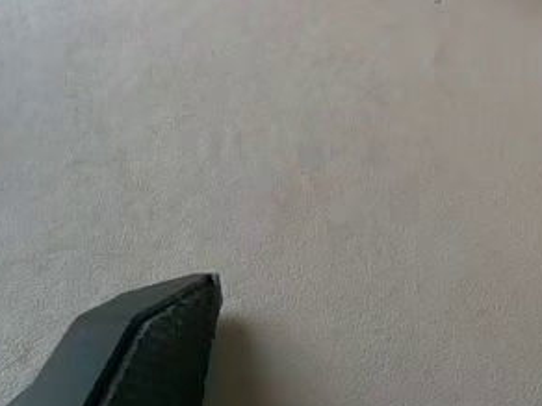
Which would the camera see as farther away: the spot at pixel (x=205, y=139) or the spot at pixel (x=310, y=323)?
=> the spot at pixel (x=205, y=139)
Estimate how far from the lens the spot at pixel (x=212, y=175) is.
=> 12.5cm
Could you estimate how far the spot at pixel (x=60, y=345) is from the camera?
=> 7.8cm
nearer the camera? the spot at pixel (x=307, y=54) or the spot at pixel (x=346, y=355)
=> the spot at pixel (x=346, y=355)
The spot at pixel (x=374, y=65) and the spot at pixel (x=346, y=355): distance?
=> 6.2cm
